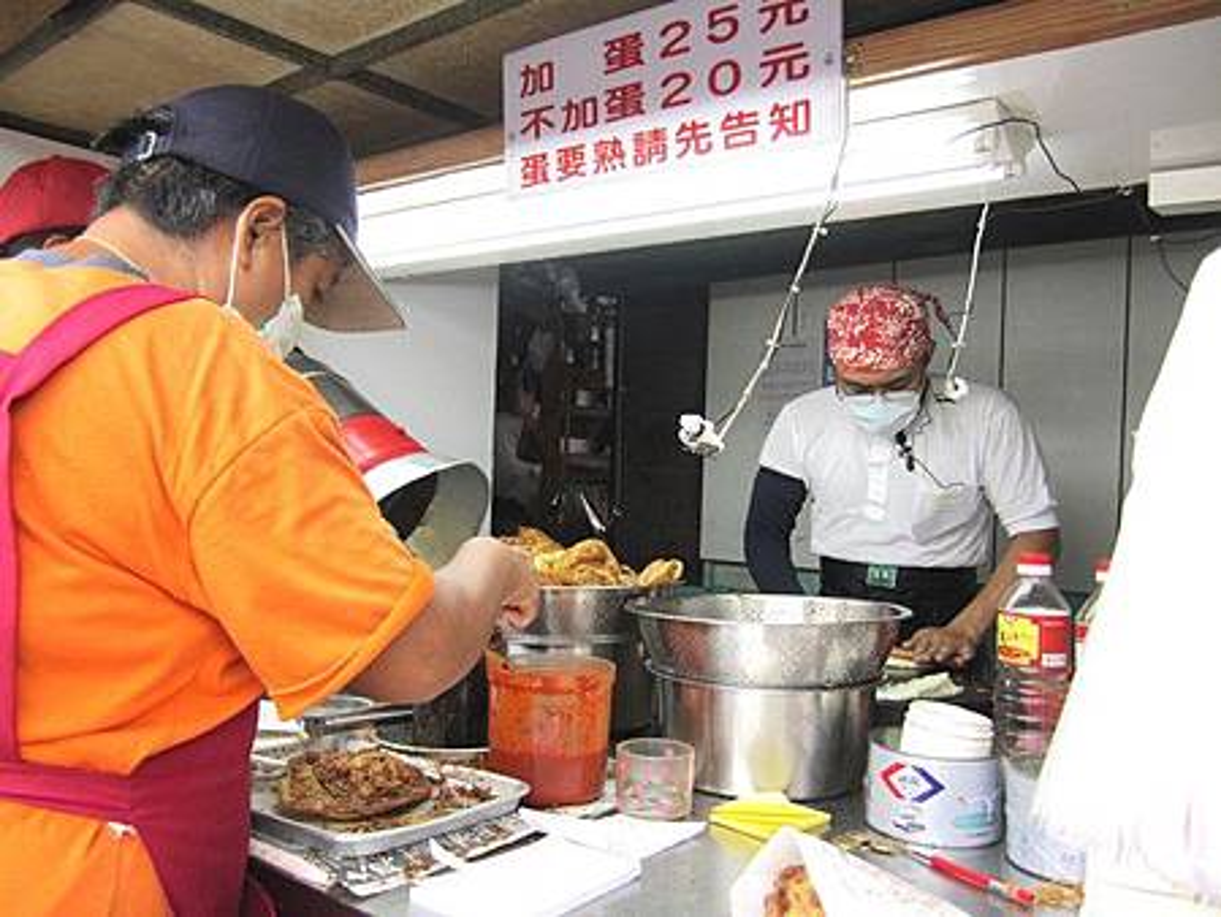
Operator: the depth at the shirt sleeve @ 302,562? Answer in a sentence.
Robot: From where the picture was taken, the shirt sleeve @ 302,562 is about 1190 millimetres away.
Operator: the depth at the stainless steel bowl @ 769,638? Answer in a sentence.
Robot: From where the picture was taken, the stainless steel bowl @ 769,638 is about 1544 millimetres away.
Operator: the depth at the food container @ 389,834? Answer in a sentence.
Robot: From where the picture was taken, the food container @ 389,834 is about 1413 millimetres away.
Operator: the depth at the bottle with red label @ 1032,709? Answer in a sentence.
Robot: From where the picture was taken, the bottle with red label @ 1032,709 is about 1517 millimetres away.
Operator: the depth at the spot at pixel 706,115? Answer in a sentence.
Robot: From where the picture was taken, the spot at pixel 706,115 is about 1966 millimetres away.
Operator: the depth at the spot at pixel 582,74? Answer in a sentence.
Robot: From where the picture was taken, the spot at pixel 582,74 is about 2096 millimetres away.
